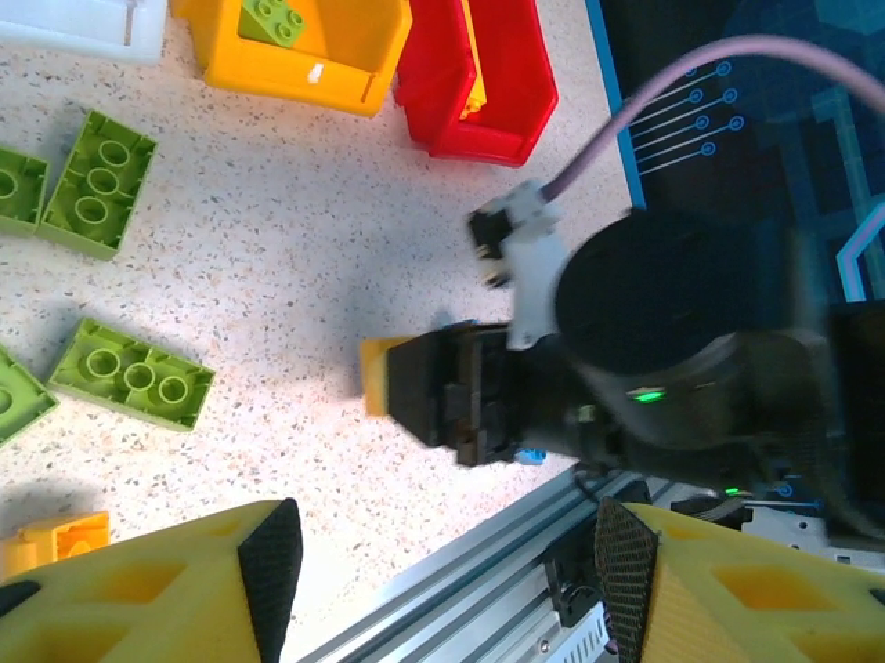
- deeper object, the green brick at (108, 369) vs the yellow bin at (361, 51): yellow bin
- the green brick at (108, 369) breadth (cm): 3
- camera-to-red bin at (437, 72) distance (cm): 40
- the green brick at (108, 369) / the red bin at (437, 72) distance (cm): 30
